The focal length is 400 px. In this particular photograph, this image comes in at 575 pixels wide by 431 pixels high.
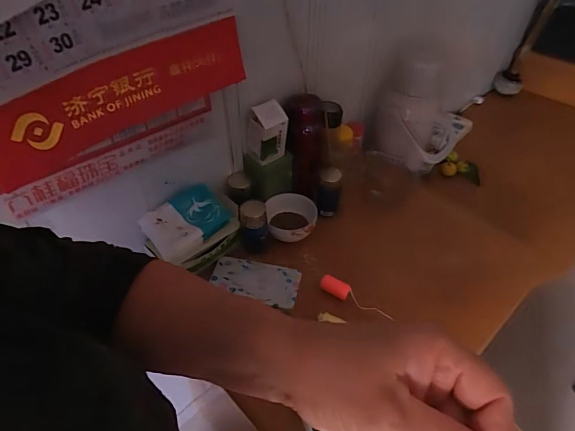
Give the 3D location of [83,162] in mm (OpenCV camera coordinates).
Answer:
(-285, -75, 561)

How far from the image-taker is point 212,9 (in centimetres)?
52.0

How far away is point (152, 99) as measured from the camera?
22.21 inches

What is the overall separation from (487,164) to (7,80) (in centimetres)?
117.9

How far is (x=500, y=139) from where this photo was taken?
49.56 inches

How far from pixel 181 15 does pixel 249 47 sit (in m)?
0.481

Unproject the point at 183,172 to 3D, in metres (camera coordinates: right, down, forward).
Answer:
(-0.185, -0.077, 0.712)

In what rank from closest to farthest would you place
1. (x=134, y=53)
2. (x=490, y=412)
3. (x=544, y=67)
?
(x=490, y=412) → (x=134, y=53) → (x=544, y=67)

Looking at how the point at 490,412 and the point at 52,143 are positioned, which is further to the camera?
the point at 52,143

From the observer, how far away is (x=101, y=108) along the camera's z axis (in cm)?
52.1

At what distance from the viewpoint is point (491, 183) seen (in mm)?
1141

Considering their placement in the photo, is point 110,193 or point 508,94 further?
point 508,94

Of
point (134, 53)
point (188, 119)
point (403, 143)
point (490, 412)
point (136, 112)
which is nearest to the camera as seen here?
point (490, 412)

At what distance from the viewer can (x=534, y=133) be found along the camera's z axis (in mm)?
1249

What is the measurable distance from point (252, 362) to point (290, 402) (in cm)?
3.0

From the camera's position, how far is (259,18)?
2.789ft

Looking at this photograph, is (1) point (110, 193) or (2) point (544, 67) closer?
(1) point (110, 193)

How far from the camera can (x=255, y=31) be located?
900 millimetres

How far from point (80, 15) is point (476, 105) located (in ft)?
4.456

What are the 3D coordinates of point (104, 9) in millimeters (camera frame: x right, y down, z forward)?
(-209, -236, 458)

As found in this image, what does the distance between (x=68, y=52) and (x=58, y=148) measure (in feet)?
0.388

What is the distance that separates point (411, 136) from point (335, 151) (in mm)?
201

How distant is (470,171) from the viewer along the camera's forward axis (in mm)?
1161
